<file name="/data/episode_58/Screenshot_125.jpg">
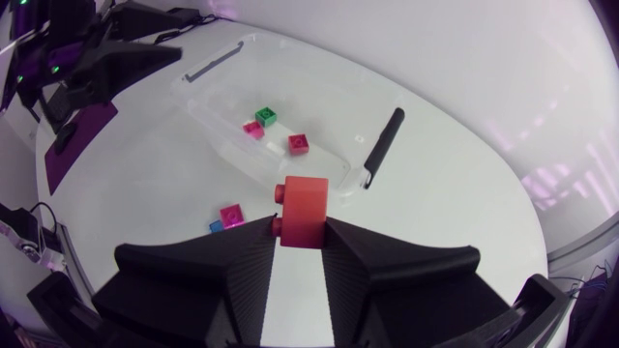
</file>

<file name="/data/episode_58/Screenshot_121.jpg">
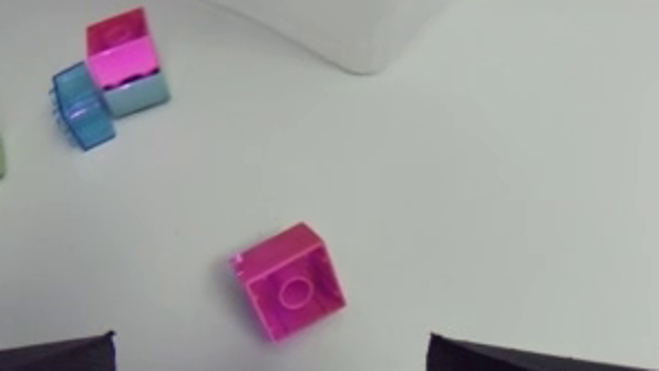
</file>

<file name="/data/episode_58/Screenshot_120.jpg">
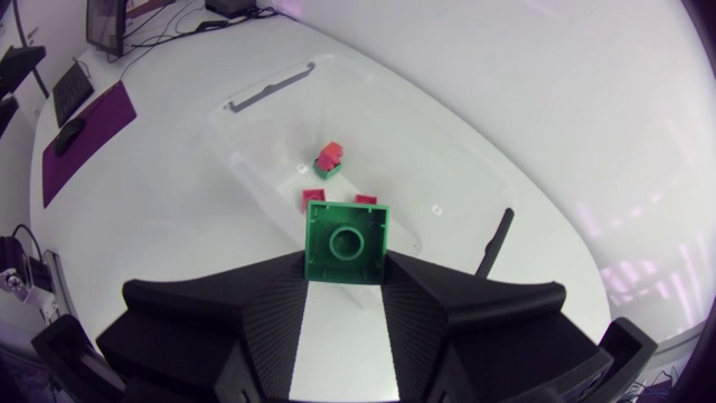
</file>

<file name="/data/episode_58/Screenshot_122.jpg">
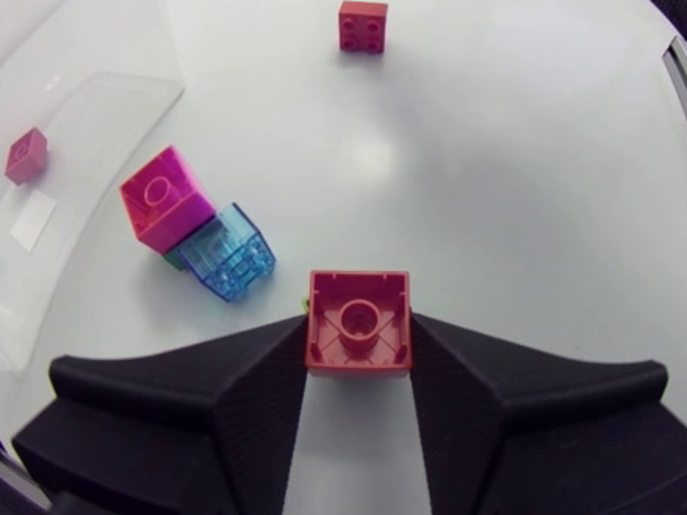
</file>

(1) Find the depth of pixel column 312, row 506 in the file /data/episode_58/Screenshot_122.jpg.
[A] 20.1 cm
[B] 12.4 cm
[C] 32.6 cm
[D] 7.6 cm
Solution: [B] 12.4 cm
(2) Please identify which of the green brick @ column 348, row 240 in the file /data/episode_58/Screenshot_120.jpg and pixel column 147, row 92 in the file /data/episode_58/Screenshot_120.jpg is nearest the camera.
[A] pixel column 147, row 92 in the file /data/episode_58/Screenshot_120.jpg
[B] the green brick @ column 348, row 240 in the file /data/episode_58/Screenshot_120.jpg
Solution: [B] the green brick @ column 348, row 240 in the file /data/episode_58/Screenshot_120.jpg
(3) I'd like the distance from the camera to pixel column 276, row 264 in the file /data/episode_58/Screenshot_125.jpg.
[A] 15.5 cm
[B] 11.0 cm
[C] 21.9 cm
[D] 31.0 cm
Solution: [D] 31.0 cm
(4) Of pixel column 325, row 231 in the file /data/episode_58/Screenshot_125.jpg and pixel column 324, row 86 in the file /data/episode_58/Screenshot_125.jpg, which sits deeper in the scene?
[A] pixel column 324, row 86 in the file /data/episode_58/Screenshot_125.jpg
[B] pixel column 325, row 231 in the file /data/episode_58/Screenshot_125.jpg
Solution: [A] pixel column 324, row 86 in the file /data/episode_58/Screenshot_125.jpg
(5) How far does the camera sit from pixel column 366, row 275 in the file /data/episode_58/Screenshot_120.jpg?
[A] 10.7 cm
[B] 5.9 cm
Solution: [A] 10.7 cm
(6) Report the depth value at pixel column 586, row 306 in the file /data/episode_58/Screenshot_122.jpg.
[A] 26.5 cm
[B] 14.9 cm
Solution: [B] 14.9 cm
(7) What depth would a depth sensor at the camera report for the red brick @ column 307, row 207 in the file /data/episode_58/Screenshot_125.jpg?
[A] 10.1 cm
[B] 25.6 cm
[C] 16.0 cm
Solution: [A] 10.1 cm
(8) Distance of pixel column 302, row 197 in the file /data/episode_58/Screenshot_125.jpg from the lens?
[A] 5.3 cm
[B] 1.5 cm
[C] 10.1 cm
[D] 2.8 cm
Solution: [C] 10.1 cm
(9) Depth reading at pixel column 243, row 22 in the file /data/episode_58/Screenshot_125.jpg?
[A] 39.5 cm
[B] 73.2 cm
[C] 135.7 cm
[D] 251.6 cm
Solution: [B] 73.2 cm
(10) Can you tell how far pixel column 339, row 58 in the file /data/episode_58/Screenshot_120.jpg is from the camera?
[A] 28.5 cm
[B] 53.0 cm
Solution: [A] 28.5 cm
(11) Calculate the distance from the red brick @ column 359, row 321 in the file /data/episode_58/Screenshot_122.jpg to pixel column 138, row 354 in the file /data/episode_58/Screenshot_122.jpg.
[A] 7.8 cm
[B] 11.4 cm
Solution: [B] 11.4 cm
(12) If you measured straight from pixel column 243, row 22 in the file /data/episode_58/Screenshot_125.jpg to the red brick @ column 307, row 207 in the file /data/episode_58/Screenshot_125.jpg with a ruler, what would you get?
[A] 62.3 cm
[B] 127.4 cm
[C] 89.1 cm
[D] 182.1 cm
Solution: [C] 89.1 cm
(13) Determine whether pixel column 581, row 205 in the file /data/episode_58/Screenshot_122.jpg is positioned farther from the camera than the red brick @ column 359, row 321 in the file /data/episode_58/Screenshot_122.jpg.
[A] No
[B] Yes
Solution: [B] Yes
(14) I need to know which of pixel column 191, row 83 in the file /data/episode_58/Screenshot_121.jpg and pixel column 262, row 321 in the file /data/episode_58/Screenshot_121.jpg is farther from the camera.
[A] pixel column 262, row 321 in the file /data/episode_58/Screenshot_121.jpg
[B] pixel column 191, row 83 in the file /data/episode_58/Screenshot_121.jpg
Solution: [B] pixel column 191, row 83 in the file /data/episode_58/Screenshot_121.jpg
